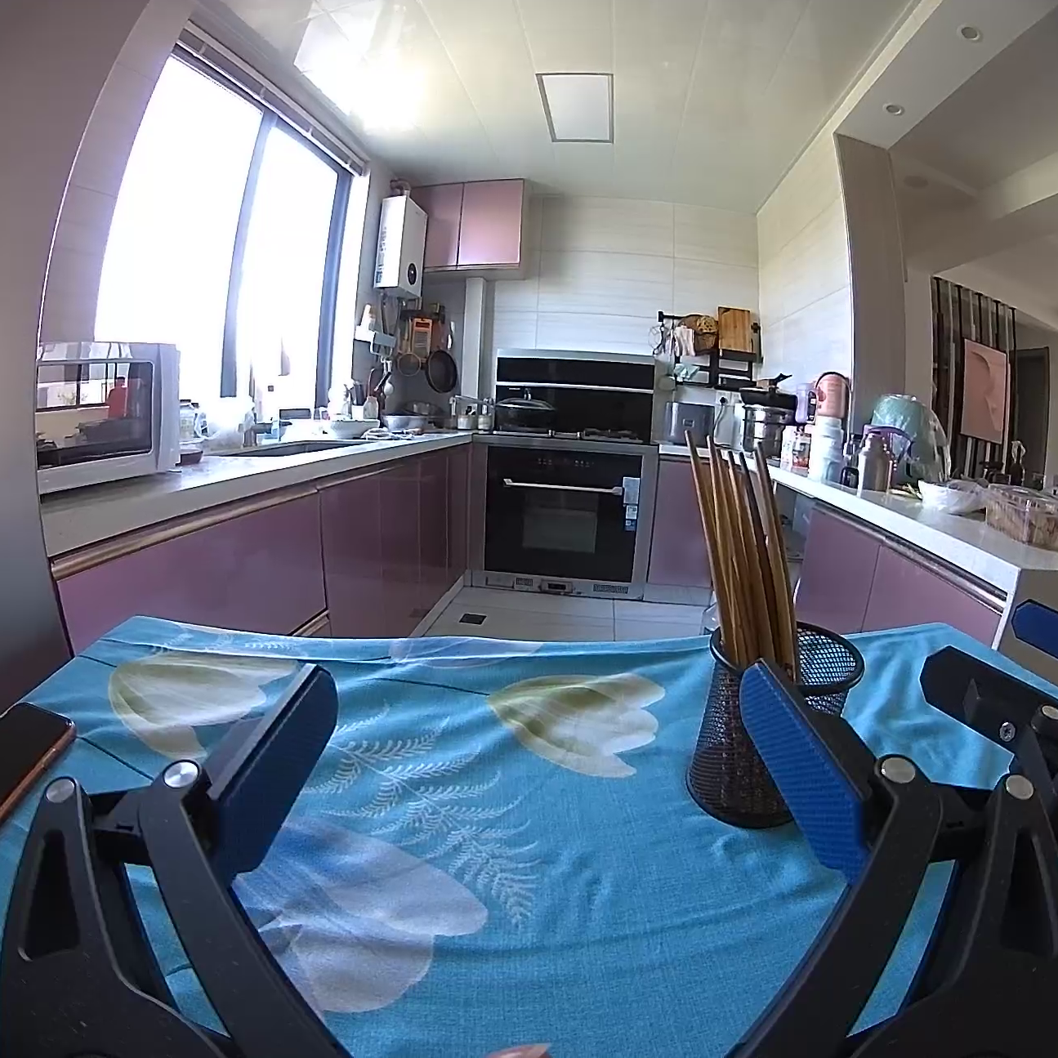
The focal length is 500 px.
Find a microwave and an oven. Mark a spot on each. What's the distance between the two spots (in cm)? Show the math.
Microwave: at (131, 410), depth ≈ 65.7 cm
Oven: at (566, 510), depth ≈ 247.5 cm
Offset across the image ≈ 87.3 cm
Depth offset = 247.5 − 65.7 = 181.8 cm
Straight-line distance = √(offset across the image² + depth offset²) = √(87.3² + 181.8²) = 201.7 cm
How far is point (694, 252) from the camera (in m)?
2.61
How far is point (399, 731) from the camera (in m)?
0.30
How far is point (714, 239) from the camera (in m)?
2.57
